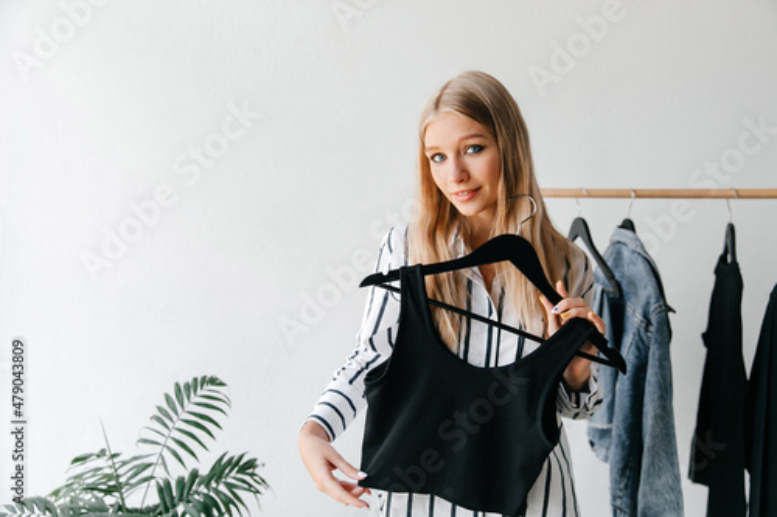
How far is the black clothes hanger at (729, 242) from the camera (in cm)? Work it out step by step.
Opposite edges: (729, 222), (731, 263)
Real span ≈ 9.3 cm
Span in pixels = √((731 − 729)² + (263 − 222)²) = 41 px
Focal length ≈ 650 px
Distance from the camera = focal length × real span ÷ span in pixels = 650 × 9.3 ÷ 41 = 147.4 cm
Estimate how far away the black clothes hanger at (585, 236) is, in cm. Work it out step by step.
Opposite edges: (574, 218), (617, 298)
Real span ≈ 20.1 cm
Span in pixels = √((617 − 574)² + (298 − 218)²) = 91 px
Distance from the camera = focal length × real span ÷ span in pixels = 650 × 20.1 ÷ 91 = 143.6 cm
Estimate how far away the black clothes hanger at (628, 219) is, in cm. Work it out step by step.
Opposite edges: (633, 189), (632, 232)
Real span ≈ 10.0 cm
Span in pixels = √((633 − 632)² + (232 − 189)²) = 43 px
Distance from the camera = focal length × real span ÷ span in pixels = 650 × 10.0 ÷ 43 = 151.2 cm
